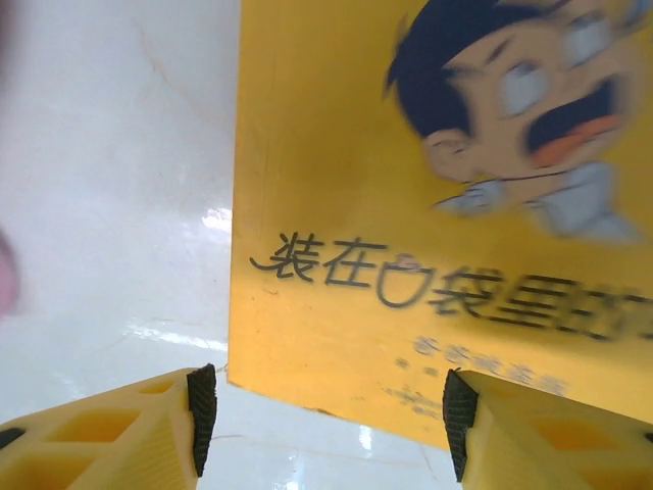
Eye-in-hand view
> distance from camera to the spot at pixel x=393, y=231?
Roughly 96mm.
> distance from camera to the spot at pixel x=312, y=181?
Roughly 95mm.
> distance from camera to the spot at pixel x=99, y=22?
Roughly 102mm.
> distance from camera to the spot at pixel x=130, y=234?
Roughly 133mm.
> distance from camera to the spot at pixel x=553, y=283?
Roughly 91mm.
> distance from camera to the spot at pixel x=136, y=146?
Roughly 117mm.
